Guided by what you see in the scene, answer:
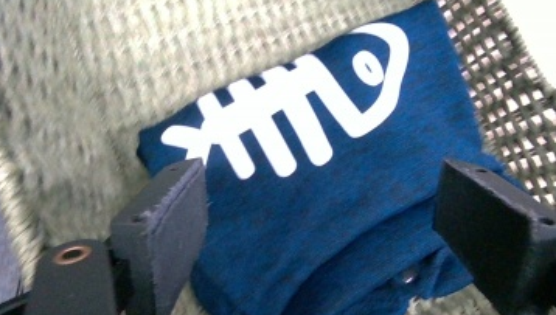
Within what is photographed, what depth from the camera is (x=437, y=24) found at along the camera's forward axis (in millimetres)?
205

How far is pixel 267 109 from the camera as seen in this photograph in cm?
19.3

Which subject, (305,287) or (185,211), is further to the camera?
(305,287)

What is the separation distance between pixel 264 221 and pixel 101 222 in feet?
0.257

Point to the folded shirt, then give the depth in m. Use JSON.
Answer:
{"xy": [328, 211], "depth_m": 0.178}

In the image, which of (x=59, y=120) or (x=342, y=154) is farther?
(x=342, y=154)

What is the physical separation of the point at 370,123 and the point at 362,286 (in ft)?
0.286

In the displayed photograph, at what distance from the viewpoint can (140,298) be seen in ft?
0.227

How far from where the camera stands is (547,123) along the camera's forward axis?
0.202 meters

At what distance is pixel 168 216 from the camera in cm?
7.5

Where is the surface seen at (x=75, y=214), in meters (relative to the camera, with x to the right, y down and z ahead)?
(-0.081, 0.023, 0.138)

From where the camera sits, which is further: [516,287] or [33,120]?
[33,120]

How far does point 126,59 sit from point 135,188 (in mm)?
90

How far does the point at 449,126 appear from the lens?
0.652 ft

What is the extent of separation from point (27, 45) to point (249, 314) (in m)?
0.166

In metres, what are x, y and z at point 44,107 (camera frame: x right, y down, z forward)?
(-0.101, -0.022, 0.150)

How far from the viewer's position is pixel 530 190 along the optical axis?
22.6 centimetres

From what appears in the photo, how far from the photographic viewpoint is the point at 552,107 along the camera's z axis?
19.6cm
